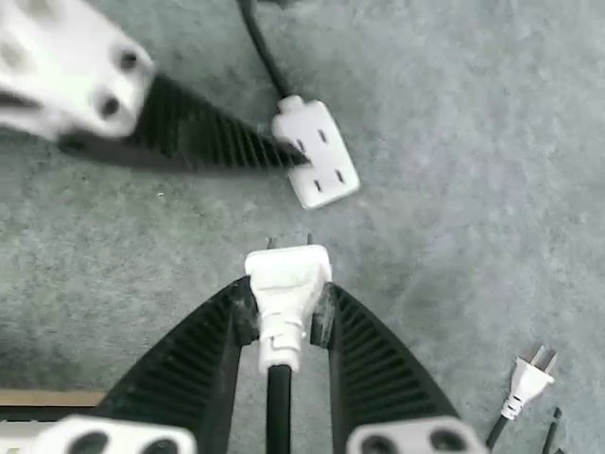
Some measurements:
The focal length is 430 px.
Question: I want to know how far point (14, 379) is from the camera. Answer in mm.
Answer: 220 millimetres

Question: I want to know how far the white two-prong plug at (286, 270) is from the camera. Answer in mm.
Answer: 131 millimetres

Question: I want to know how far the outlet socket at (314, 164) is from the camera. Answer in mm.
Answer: 217 millimetres

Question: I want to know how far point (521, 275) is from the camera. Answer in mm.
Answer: 279 millimetres

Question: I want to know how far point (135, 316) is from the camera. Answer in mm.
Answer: 229 millimetres

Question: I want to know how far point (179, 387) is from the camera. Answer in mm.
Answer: 88 millimetres

